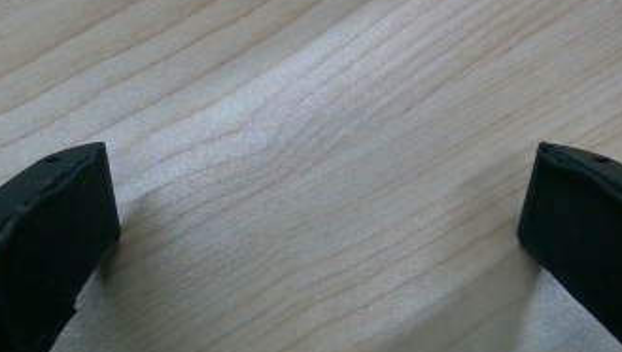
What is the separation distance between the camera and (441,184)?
103 millimetres

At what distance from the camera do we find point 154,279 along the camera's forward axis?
89mm

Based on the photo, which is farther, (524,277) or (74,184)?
(524,277)

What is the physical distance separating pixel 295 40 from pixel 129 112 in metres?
0.049

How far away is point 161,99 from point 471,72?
0.084m

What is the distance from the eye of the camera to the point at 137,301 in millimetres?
88

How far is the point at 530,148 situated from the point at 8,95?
0.447 ft

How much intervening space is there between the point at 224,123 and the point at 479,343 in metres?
0.078

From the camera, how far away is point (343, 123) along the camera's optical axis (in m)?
0.106

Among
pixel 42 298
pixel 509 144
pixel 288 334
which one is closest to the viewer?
pixel 42 298

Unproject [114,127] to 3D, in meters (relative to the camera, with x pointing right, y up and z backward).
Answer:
(-0.050, 0.012, -0.101)

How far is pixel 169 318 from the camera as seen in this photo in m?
0.087

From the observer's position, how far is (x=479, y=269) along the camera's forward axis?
96 mm

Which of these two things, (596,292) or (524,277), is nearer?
(596,292)

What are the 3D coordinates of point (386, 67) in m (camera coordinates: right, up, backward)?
(0.021, 0.030, -0.113)

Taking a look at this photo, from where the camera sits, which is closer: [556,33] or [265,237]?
[265,237]

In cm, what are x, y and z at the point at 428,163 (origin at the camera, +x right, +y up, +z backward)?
(2.9, 0.3, -10.4)

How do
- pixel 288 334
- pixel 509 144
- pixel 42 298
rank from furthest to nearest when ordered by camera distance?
pixel 509 144 → pixel 288 334 → pixel 42 298

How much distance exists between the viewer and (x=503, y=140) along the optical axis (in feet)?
0.356

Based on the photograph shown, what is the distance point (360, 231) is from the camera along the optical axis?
0.097m

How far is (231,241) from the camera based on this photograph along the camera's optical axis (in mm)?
94

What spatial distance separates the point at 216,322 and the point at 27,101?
7.5 centimetres

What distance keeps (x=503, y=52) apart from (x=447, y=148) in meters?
0.037
